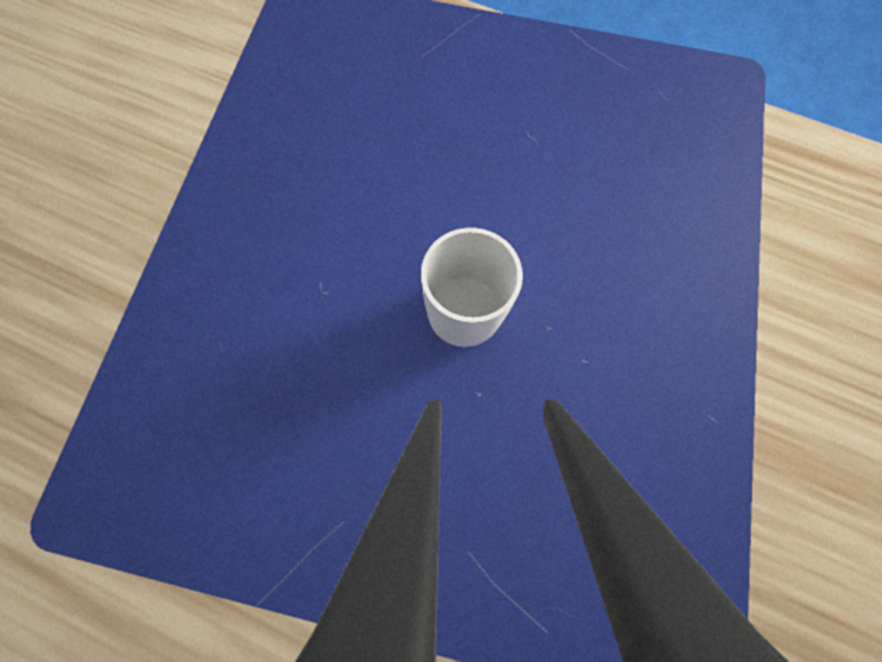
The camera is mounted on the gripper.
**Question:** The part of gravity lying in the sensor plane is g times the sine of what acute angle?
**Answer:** around 15°

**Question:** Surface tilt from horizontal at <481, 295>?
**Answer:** around 0°

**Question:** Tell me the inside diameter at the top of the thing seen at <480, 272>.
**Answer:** around 3.5 centimeters

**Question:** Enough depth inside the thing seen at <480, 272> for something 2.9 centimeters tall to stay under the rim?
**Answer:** yep

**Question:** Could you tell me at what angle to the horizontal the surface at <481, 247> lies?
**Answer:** around 89°

